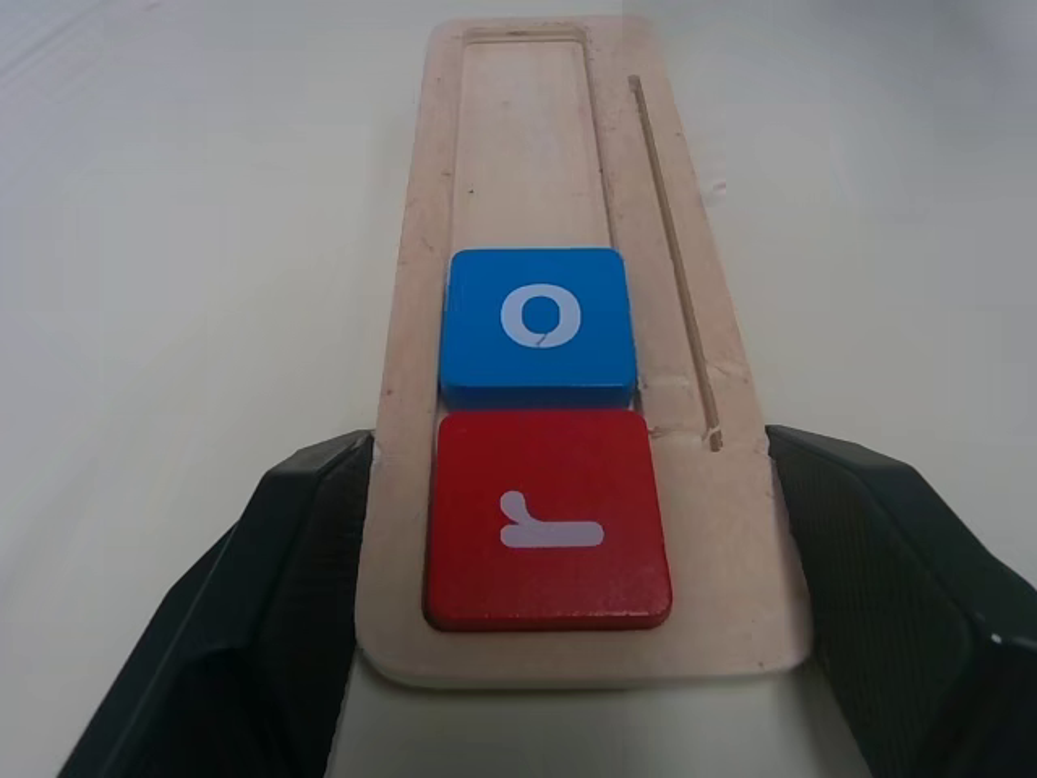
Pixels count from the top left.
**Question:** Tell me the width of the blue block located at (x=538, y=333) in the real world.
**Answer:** 1.2 inches wide.

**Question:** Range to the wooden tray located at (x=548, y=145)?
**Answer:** It's roughly 5.6 inches from the lens.

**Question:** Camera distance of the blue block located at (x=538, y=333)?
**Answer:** The camera is 4.0 inches from the blue block located at (x=538, y=333).

